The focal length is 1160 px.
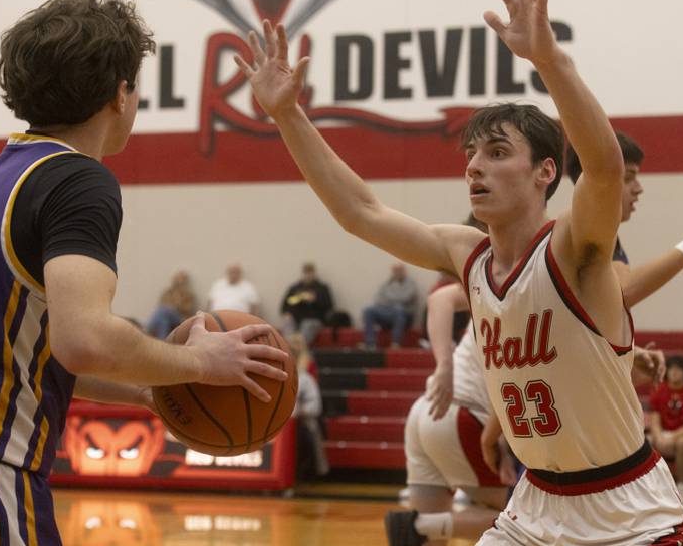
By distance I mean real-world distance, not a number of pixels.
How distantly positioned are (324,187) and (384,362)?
11.3 metres

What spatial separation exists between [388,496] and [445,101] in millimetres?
6568

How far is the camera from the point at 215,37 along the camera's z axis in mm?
17386

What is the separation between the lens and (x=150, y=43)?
2.75m

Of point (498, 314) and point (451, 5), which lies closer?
point (498, 314)

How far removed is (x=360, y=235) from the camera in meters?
3.73

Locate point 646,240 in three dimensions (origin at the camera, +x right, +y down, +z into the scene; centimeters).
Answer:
(405, -43, 1541)

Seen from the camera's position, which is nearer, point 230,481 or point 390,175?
point 230,481

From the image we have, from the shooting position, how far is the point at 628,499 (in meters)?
3.30

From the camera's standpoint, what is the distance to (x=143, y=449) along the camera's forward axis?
468 inches

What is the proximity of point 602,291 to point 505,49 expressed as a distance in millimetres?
13148

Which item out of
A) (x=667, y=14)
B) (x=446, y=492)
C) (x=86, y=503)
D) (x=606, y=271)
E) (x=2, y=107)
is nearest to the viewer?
(x=606, y=271)

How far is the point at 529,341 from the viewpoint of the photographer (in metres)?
3.36

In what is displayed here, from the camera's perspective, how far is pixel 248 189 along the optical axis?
17.2 metres

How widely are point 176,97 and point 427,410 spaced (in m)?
12.6

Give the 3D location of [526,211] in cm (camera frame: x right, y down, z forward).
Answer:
(56, -19, 350)

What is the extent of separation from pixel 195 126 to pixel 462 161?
13.8 ft

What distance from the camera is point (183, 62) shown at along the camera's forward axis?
1749 centimetres

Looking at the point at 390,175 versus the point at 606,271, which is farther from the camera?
the point at 390,175

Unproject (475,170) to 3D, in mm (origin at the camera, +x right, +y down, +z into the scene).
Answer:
(405, -311, 3493)

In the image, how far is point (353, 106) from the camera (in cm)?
1669

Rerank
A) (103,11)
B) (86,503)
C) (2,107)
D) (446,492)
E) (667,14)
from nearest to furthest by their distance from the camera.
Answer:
1. (103,11)
2. (446,492)
3. (86,503)
4. (667,14)
5. (2,107)

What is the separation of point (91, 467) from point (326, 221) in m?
5.99
